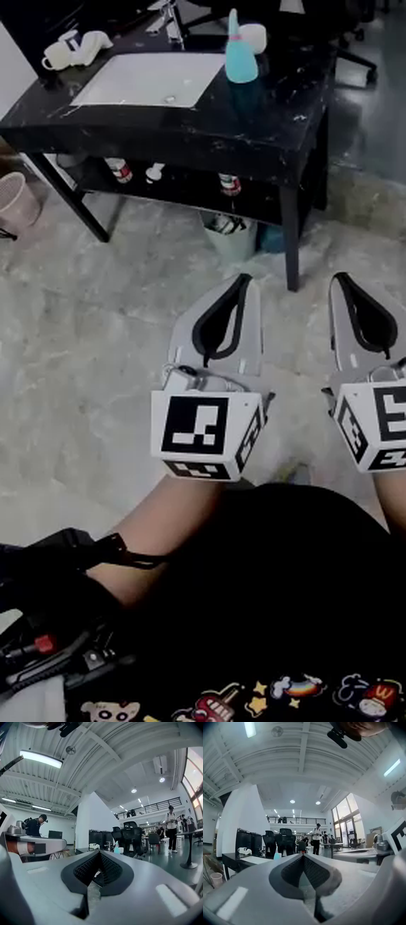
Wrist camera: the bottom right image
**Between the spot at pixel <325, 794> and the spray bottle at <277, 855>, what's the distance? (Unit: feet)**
19.4 feet

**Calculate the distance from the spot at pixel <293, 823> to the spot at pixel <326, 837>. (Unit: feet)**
12.1 feet

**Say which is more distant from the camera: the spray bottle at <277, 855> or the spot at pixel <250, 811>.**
the spot at pixel <250, 811>

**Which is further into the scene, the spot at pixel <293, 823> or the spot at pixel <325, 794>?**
the spot at pixel <293, 823>

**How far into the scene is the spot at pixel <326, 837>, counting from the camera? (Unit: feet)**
17.7 feet

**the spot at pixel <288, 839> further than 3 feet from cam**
yes

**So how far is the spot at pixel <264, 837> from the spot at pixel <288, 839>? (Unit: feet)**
2.8 feet

